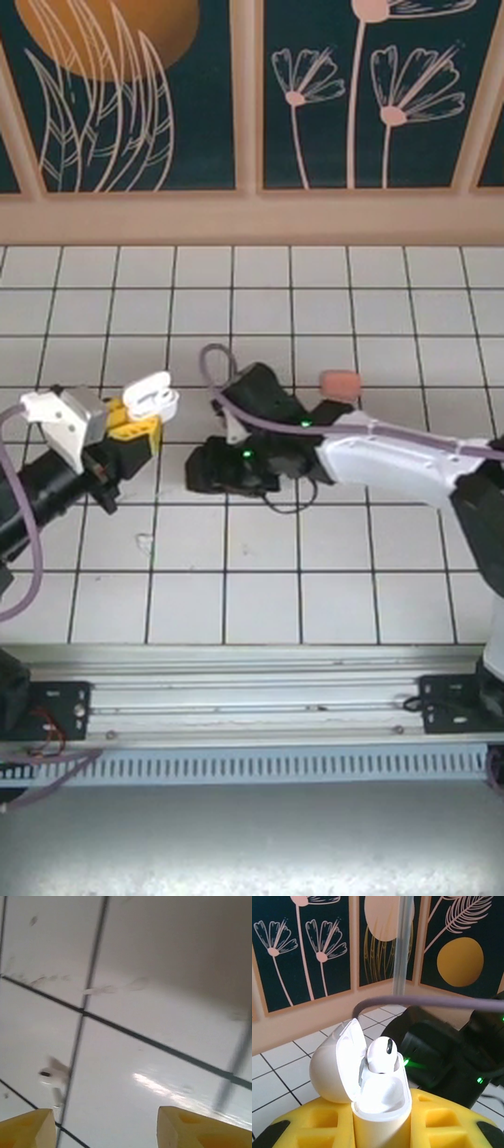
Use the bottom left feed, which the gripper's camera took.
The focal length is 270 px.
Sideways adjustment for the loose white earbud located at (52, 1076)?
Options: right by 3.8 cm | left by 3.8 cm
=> left by 3.8 cm
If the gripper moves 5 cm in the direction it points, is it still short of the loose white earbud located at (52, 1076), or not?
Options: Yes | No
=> Yes
